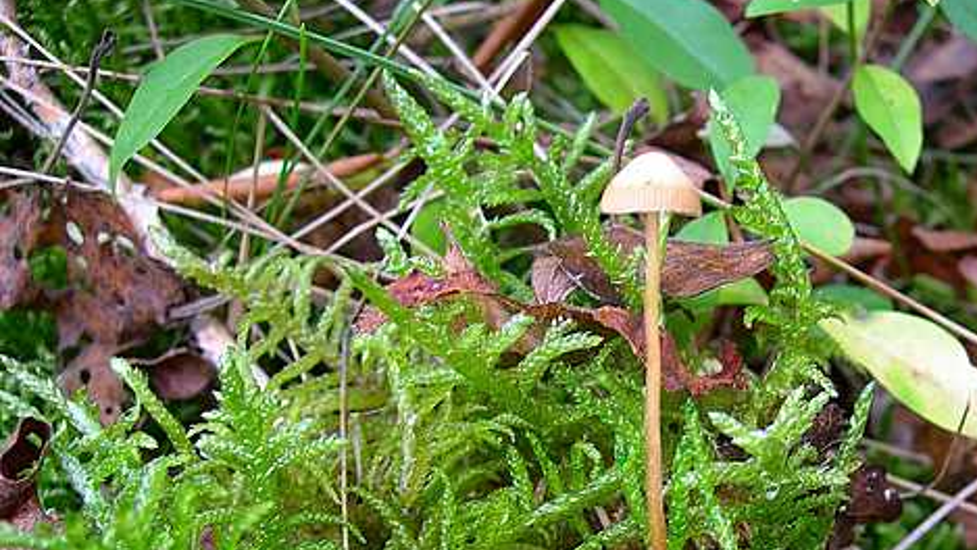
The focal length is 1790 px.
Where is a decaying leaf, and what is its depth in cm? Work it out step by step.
Pixel: (550, 313)
Edge pixels: (396, 280), (742, 376)
Size in the image = √((742 − 396)² + (376 − 280)²) = 359 px
Physical size ≈ 4.2 cm
Depth = focal length × physical size / size in the image = 1790 × 4.2 / 359 = 20.9 cm
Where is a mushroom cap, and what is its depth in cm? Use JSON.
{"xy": [650, 188], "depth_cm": 18.5}
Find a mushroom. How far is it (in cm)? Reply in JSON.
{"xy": [657, 209], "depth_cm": 18.6}
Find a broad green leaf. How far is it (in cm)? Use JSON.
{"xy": [921, 369], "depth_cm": 23.6}
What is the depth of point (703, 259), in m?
0.216
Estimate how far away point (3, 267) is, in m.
0.244
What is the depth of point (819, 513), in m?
0.221
